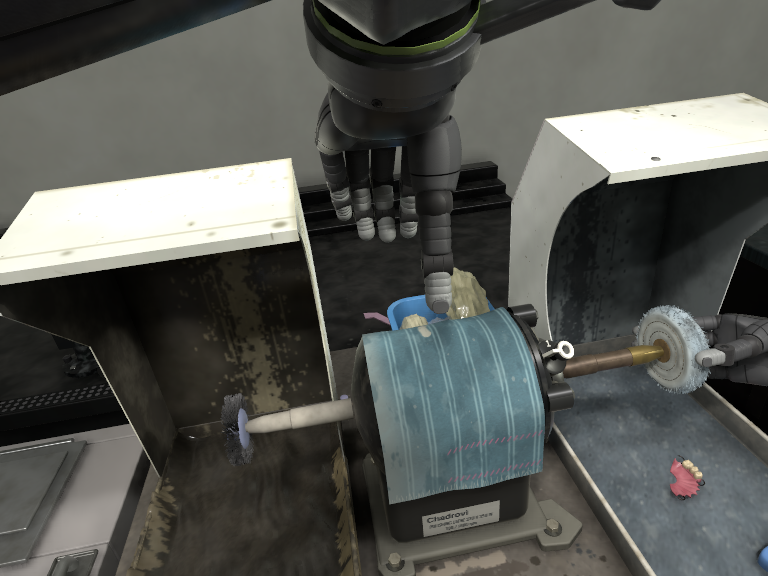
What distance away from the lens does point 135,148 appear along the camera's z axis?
48.16 inches

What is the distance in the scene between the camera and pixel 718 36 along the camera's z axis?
4.362ft

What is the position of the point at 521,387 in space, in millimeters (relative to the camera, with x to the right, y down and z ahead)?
(105, 76, 372)

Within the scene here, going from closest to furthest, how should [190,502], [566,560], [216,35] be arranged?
[566,560] < [190,502] < [216,35]

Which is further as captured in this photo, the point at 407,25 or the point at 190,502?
the point at 190,502

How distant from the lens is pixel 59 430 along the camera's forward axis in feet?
2.478

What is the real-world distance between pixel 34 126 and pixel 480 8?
4.440 feet

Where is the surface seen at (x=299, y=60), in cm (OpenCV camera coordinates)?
(-20.6, -55.6, 119.2)

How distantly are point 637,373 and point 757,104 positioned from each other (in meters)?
0.335

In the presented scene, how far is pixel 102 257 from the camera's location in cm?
30.2

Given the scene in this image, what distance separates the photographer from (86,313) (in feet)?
1.365

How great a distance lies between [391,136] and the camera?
0.678 ft

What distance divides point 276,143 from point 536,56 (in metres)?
0.717

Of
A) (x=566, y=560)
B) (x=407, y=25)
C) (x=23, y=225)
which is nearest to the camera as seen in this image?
(x=407, y=25)

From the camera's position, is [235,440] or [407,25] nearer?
[407,25]

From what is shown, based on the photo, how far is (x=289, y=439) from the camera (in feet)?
1.885

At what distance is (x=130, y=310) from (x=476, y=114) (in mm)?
1085

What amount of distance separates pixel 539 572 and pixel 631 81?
1352mm

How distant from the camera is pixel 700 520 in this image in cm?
44.5

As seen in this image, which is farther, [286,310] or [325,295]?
[325,295]

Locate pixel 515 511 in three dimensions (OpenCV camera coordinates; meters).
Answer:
(0.119, 0.202, 0.441)

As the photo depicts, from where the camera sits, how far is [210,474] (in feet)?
1.764

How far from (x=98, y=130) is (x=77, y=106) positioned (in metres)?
0.065
